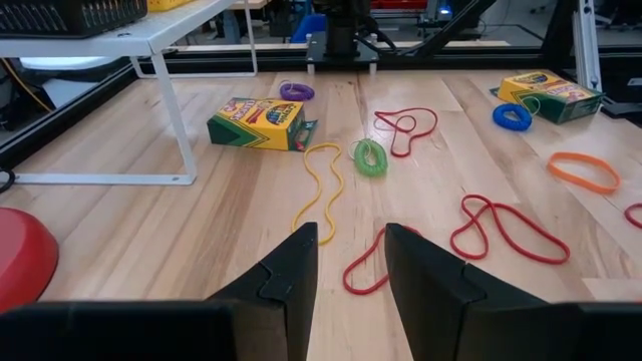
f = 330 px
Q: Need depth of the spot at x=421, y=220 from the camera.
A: Roughly 0.274 meters
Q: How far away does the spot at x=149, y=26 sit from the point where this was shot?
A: Roughly 0.268 meters
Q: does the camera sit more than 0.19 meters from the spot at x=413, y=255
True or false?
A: False
